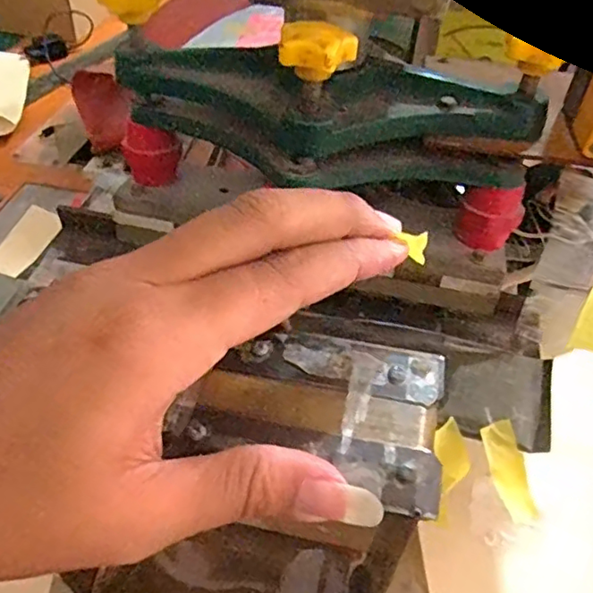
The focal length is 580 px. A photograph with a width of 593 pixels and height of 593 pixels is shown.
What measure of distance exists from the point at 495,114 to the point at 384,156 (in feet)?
0.210

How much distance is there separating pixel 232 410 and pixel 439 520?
271 mm

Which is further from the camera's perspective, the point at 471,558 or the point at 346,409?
the point at 471,558

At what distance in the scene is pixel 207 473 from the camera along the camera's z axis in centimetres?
16.5

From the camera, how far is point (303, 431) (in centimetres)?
20.1

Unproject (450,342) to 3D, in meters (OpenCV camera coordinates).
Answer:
(0.100, 0.030, 0.381)

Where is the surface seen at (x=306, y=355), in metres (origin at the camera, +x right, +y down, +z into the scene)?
(0.004, 0.022, 0.219)

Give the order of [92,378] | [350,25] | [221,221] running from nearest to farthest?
[92,378], [221,221], [350,25]

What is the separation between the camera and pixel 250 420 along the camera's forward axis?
20.3 centimetres

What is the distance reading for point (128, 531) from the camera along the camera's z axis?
158 millimetres

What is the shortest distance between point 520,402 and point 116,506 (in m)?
0.282

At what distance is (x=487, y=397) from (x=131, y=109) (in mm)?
289

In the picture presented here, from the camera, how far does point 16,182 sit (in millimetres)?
703

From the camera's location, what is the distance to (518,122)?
325mm

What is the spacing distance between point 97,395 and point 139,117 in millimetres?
274

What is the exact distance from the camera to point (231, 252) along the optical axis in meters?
0.170

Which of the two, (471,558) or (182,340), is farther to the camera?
(471,558)

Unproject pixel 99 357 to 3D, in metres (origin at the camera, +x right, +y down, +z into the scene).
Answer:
(-0.049, 0.015, 0.145)

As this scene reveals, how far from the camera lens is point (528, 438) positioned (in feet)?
1.171

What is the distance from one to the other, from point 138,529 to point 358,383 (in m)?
0.091

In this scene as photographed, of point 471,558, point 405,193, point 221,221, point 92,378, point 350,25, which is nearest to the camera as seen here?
point 92,378

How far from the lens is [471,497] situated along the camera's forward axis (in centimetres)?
42.3

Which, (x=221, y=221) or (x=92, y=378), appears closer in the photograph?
(x=92, y=378)
